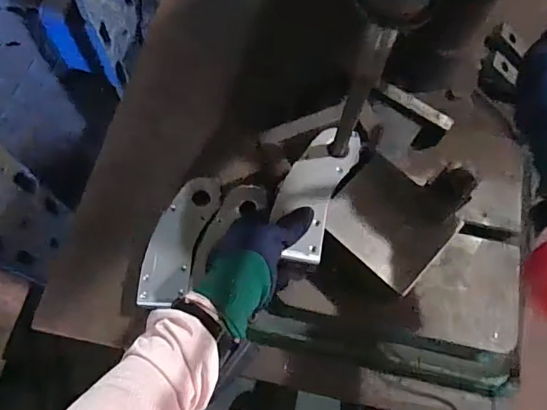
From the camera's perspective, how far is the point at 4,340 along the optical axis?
1.124 meters

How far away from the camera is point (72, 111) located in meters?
1.042

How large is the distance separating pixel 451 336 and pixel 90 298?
463 millimetres

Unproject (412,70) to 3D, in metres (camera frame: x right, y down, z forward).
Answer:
(0.199, -0.193, 0.668)

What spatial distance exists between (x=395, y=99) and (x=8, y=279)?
923mm

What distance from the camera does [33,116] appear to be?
0.923 meters

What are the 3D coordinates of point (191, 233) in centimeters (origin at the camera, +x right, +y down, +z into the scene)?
(-10.6, 3.7, 60.1)

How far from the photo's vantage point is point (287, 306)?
1.869 ft

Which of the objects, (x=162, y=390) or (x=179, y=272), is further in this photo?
(x=179, y=272)

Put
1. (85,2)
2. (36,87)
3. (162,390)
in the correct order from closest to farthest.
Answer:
1. (162,390)
2. (85,2)
3. (36,87)

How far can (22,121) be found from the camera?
2.917 feet

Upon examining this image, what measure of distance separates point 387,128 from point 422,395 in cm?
35.3

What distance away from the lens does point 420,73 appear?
664 millimetres

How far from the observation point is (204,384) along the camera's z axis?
0.409m

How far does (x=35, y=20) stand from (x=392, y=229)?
2.492 feet

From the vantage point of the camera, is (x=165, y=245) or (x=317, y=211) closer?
(x=317, y=211)

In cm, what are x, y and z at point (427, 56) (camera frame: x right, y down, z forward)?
(21.6, -20.9, 65.5)

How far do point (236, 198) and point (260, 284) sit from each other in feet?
0.620

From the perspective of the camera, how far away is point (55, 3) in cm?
86.0

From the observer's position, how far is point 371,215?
20.20 inches

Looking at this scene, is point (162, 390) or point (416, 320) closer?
point (162, 390)

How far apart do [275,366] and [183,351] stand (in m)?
0.236

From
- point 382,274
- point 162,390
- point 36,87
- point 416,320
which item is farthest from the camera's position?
point 36,87
